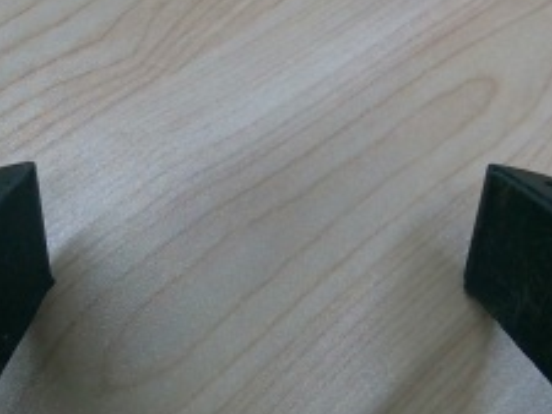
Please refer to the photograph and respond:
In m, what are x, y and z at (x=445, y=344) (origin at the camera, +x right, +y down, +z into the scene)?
(0.031, 0.025, 0.100)

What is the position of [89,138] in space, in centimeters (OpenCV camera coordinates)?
(-4.0, -1.5, 11.0)

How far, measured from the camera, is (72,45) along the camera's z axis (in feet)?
0.392

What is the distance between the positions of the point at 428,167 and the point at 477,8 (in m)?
0.049

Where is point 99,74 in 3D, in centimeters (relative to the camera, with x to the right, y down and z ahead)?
(-4.0, -3.0, 11.7)

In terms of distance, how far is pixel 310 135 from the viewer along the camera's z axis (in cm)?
11.6

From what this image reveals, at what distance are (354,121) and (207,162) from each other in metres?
0.034

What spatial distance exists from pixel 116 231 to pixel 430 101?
0.074m

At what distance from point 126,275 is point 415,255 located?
0.185ft

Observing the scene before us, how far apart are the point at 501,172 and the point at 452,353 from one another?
1.38 inches

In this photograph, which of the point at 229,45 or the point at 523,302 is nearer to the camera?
the point at 523,302

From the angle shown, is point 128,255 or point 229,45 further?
point 229,45

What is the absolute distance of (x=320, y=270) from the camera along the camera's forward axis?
104mm

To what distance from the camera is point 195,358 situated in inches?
3.71

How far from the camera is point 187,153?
0.365 ft

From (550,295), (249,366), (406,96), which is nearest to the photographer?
(550,295)

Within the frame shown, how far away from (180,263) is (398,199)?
0.046m

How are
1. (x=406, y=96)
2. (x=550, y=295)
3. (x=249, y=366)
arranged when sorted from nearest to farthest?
(x=550, y=295) → (x=249, y=366) → (x=406, y=96)

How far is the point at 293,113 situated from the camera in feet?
0.386

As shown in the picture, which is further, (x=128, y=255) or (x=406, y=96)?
(x=406, y=96)

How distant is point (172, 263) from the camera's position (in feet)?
0.332

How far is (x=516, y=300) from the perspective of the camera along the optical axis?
82 millimetres

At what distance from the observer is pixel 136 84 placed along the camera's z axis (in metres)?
0.117
